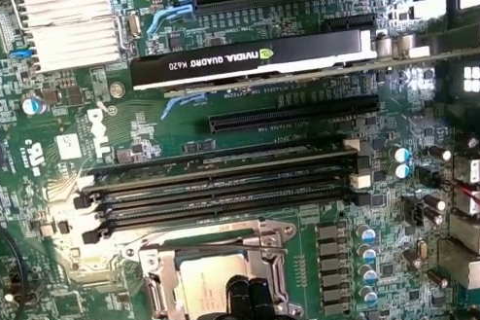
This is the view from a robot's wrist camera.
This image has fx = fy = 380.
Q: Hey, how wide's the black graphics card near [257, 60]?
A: 0.013m.
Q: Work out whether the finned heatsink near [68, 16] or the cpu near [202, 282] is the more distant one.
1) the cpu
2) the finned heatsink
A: 1
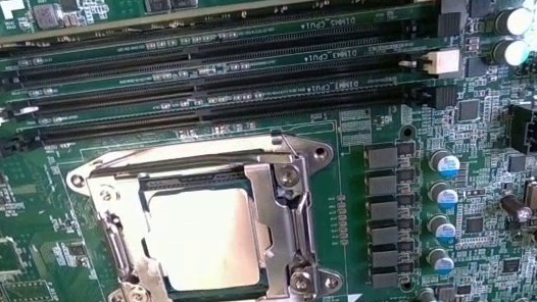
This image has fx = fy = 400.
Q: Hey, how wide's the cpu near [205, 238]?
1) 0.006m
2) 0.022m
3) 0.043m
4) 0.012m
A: 3
